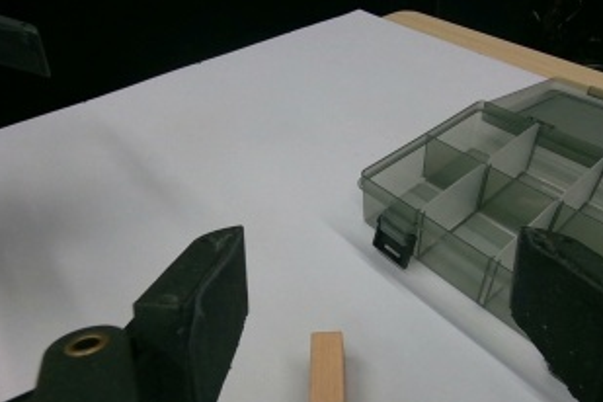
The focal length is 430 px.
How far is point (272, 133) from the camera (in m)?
0.373
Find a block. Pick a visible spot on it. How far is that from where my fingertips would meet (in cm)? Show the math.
Where the fingertips would meet: at (376, 252), depth ~ 11.2 cm
Block: at (326, 377), depth ~ 18.6 cm
Ahead = object depth - fingertip depth = 18.6 - 11.2 = 7.4 cm
Right of the fingertips ~ -1.6 cm
Down from the fingertips ~ 5.9 cm
Total distance = sqrt(ahead**2 + right**2 + down**2) = sqrt(7.4**2 + (-1.6)**2 + 5.9**2) = 9.6 cm
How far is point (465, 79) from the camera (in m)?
0.431
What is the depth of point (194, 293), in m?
0.068
